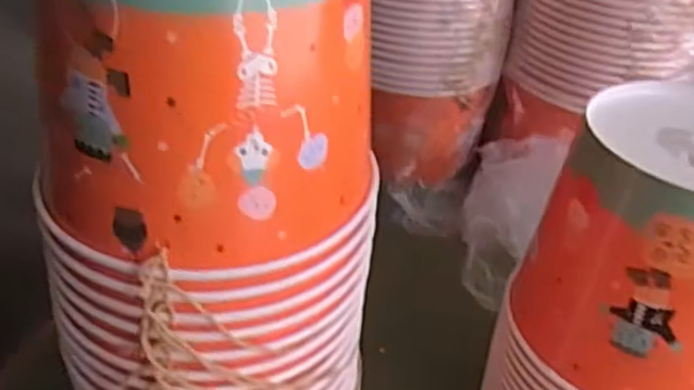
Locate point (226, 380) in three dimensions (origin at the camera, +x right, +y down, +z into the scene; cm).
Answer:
(-5.5, 8.5, 33.3)

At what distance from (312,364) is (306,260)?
0.070 m

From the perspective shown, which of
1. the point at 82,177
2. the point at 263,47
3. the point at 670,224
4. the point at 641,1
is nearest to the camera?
the point at 263,47

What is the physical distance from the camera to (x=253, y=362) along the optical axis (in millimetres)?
334

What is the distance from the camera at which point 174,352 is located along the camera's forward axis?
0.319 meters

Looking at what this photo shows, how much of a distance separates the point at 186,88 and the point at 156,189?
4.3 centimetres

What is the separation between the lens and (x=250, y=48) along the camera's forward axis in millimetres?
261

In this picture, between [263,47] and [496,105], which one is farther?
[496,105]

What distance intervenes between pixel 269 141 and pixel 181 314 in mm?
86

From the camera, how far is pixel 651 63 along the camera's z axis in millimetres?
620

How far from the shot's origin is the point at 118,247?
29.7cm

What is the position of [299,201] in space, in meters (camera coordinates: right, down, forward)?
(-0.020, 0.003, 0.303)

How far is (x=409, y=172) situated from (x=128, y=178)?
1.451 feet

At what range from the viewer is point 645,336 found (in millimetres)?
373

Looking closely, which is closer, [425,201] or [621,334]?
[621,334]

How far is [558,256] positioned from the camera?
40.1 centimetres

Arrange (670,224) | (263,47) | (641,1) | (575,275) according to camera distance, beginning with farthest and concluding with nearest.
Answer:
(641,1), (575,275), (670,224), (263,47)

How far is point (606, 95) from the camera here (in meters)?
0.409

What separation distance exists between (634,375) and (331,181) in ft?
0.656

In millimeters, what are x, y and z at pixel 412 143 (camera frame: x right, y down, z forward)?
(62, -48, 693)

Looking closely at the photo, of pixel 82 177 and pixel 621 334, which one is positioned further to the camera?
pixel 621 334

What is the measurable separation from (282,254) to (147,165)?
0.226 feet

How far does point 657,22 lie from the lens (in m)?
0.599
